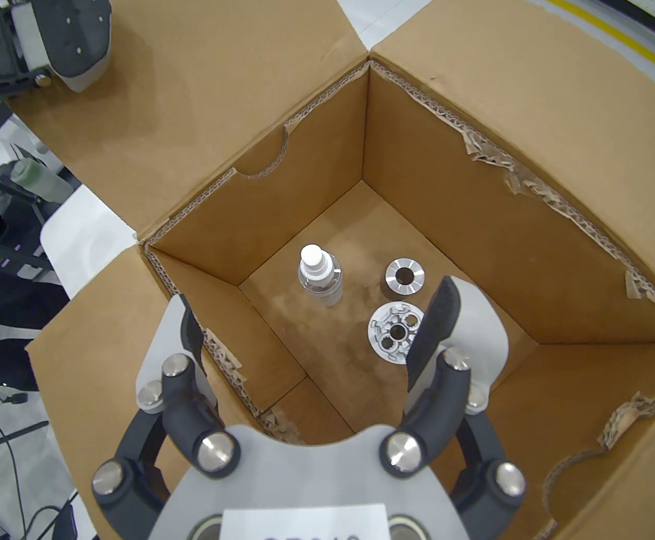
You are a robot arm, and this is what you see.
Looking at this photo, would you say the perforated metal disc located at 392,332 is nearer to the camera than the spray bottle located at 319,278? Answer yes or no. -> No
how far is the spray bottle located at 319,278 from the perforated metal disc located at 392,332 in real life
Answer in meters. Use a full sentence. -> The segment joining the perforated metal disc located at 392,332 and the spray bottle located at 319,278 has a length of 0.096 meters.
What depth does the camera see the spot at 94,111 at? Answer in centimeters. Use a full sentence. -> The range from the camera to the spot at 94,111 is 14.4 centimeters.
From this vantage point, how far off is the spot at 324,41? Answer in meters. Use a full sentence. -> The distance from the camera to the spot at 324,41 is 0.179 meters.
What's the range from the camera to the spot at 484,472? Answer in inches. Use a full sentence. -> The distance between the lens and the spot at 484,472 is 2.6 inches.
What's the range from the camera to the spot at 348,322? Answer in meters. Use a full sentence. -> From the viewpoint of this photo, the spot at 348,322 is 0.295 meters away.
